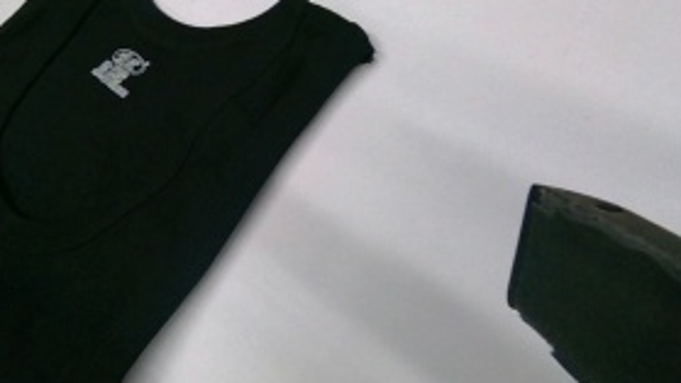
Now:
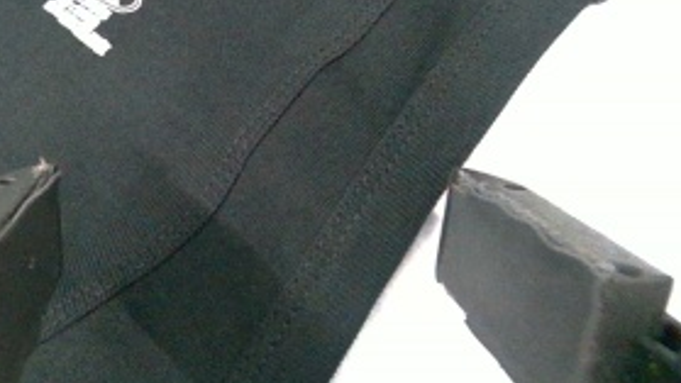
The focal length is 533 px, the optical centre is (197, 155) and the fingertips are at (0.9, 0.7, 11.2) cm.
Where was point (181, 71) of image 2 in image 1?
[165, 104]
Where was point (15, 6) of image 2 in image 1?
[75, 71]
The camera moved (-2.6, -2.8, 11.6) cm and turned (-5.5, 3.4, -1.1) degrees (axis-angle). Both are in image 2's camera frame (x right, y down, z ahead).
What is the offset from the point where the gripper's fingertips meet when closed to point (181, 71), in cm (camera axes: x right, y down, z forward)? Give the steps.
In image 1: (165, 104)
Lens distortion: small
With the camera's turn undone = (165, 104) rotated by (5.5, -3.4, 1.1) degrees = (134, 50)
Shift in x = 134 - 181 = -47 px
Pixels from centre = 134 - 197 = -63 px
Depth = (focal length * move right - pixels from centre * move ahead) / shift = (533 * (-2.6) - (-63) * 11.6) / (-47) = (-1385.8 - (-730.8)) / (-47) = -655 / (-47) = 13.9 cm
Right of the camera = (x - centre x) * depth / focal length = (181 - 197) * 13.9 / 533 = -0.4 cm
Down from the camera = (y - centre y) * depth / focal length = (71 - 155) * 13.9 / 533 = -2.2 cm
From the fingertips = (right, down, depth) - fingertips = (-0.4, -2.2, 13.9) - (0.9, 0.7, 11.2) = (-1.3, -2.9, 2.7) cm
Would closing now pinch that exact spot? no
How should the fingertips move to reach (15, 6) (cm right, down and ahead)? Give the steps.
In image 1: (75, 71)
Lens distortion: small
With the camera's turn undone = (75, 71) rotated by (5.5, -3.4, 1.1) degrees = (41, 13)
Shift in x = 41 - 15 = 26 px
Pixels from centre = 41 - 197 = -156 px
Depth = (focal length * move right - pixels from centre * move ahead) / shift = (533 * (-2.6) - (-156) * 11.6) / 26 = (-1385.8 - (-1809.6)) / 26 = 423.8 / 26 = 16.3 cm
Right of the camera = (x - centre x) * depth / focal length = (15 - 197) * 16.3 / 533 = -5.6 cm
Down from the camera = (y - centre y) * depth / focal length = (6 - 155) * 16.3 / 533 = -4.6 cm
From the fingertips = (right, down, depth) - fingertips = (-5.6, -4.6, 16.3) - (0.9, 0.7, 11.2) = (-6.5, -5.3, 5.1) cm
Would closing now pinch that exact spot? no
